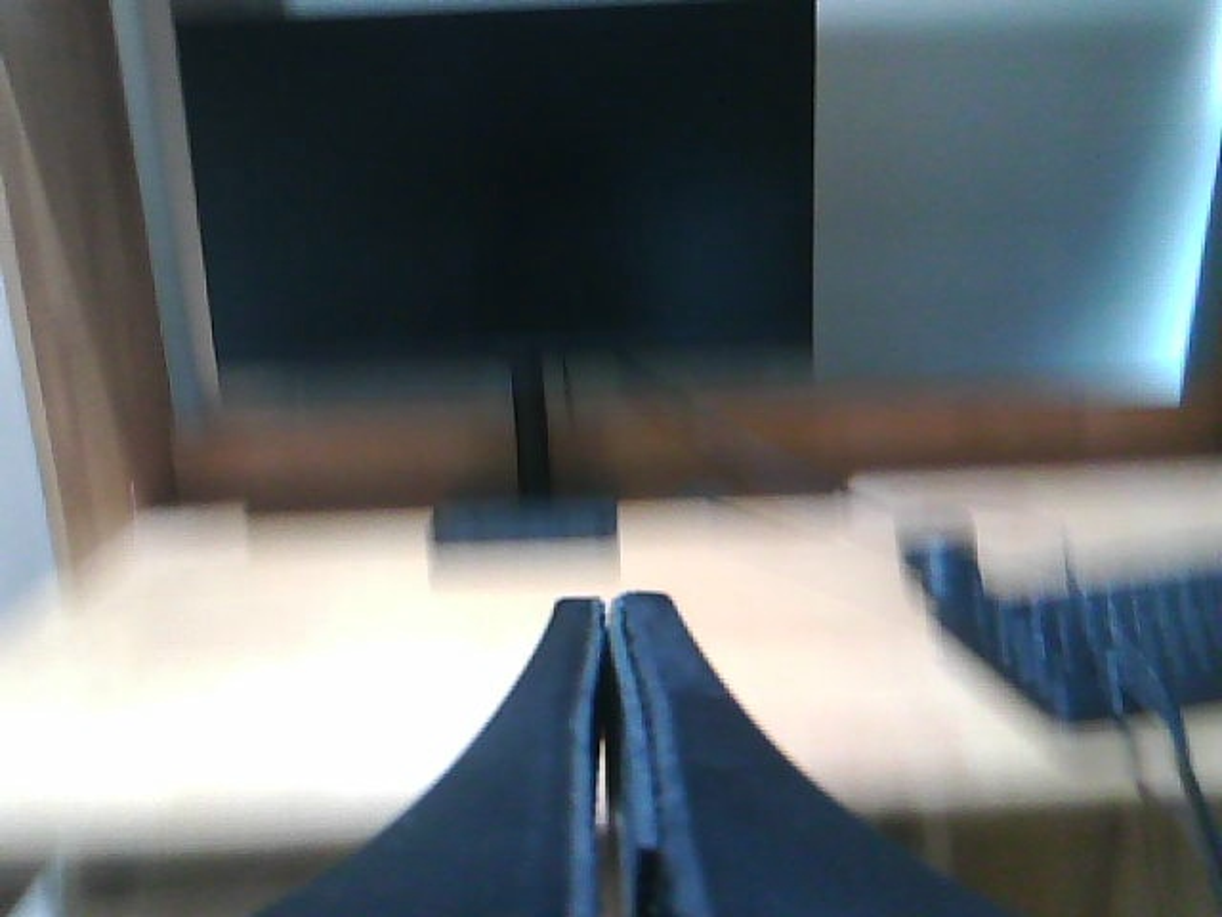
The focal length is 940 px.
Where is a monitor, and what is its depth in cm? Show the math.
Pixel: (508, 190)
Opposite edges: (197, 187), (811, 181)
Size in pixels = sqrt((811 - 197)^2 + (187 - 181)^2) = 614 px
Actual size: about 54.4 cm
Distance = focal length * actual size / size in pixels = 940 * 54.4 / 614 = 83.3 cm
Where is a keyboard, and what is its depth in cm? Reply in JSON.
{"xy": [1070, 623], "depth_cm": 61.9}
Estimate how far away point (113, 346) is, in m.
0.901
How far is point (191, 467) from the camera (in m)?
1.024
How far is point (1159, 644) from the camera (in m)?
0.596
